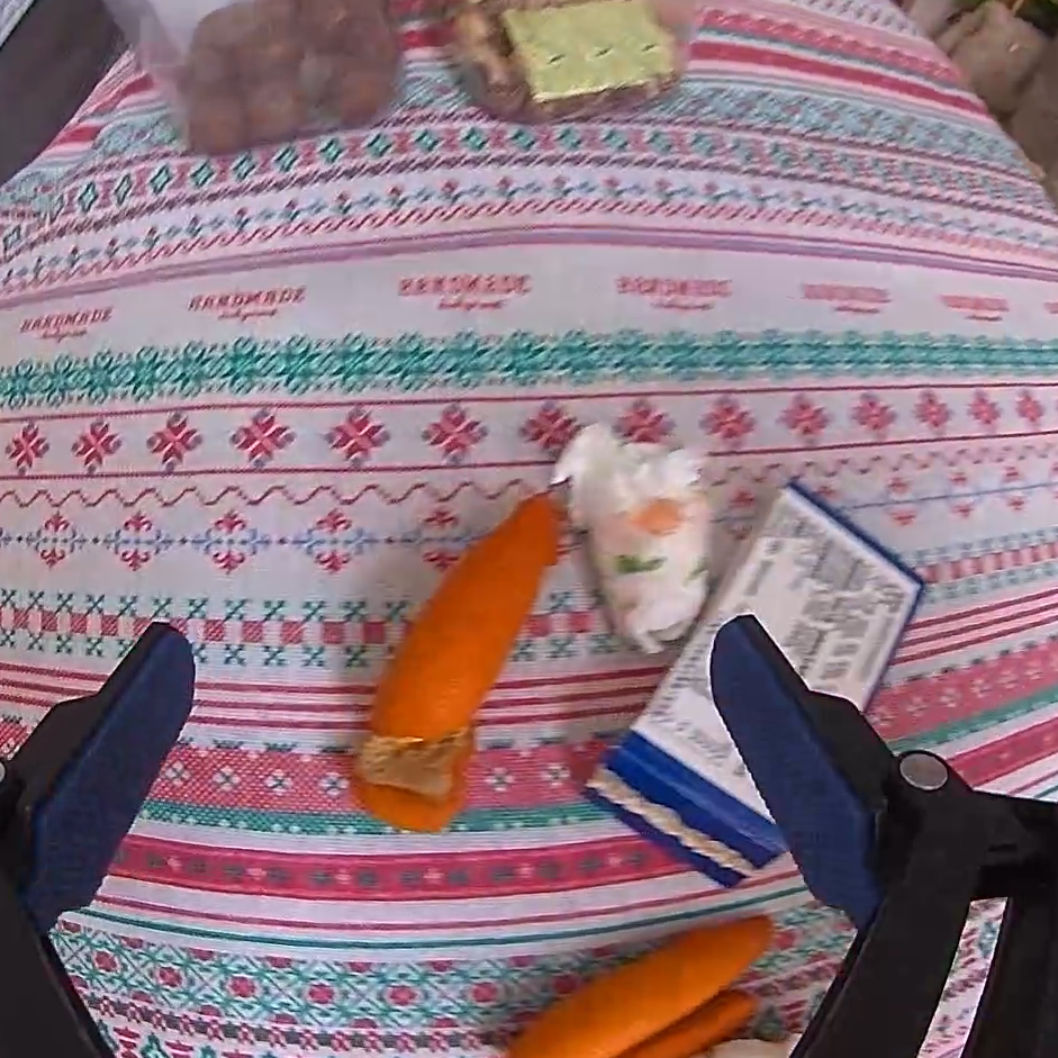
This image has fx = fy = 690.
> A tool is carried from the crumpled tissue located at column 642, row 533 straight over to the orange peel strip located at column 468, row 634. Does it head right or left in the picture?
left
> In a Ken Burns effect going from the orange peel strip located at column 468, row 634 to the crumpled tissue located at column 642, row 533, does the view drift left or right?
right
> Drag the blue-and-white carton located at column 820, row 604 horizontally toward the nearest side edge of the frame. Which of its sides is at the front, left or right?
right
